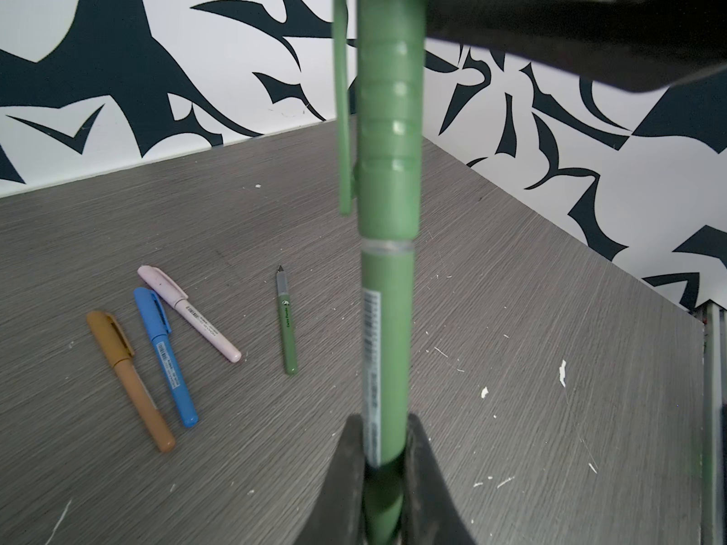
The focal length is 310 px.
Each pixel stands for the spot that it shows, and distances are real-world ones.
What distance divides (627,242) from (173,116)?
798mm

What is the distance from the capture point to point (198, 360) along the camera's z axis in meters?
0.285

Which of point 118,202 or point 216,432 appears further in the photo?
point 118,202

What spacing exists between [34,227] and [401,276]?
17.88 inches

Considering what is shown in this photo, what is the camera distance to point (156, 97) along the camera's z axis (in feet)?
1.402

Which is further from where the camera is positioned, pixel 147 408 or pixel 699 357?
pixel 699 357

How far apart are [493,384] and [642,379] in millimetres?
215

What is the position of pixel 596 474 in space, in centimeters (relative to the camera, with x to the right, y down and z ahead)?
(22.6, 18.3, 28.9)

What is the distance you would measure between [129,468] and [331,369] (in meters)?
0.161

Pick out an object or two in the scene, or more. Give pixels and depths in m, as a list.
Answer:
- green pen cap (388, 118): 0.057 m

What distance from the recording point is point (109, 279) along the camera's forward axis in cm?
31.9

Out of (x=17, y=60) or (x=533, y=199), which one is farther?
(x=533, y=199)

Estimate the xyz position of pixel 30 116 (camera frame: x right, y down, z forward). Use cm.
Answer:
(-37.4, -16.5, 35.5)

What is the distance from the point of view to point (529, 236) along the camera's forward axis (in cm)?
51.6

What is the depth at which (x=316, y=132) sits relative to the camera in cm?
59.3

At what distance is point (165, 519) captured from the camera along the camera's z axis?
21.8 cm

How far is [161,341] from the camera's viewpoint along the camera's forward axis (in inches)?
11.07

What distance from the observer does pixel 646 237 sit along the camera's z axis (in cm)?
52.4
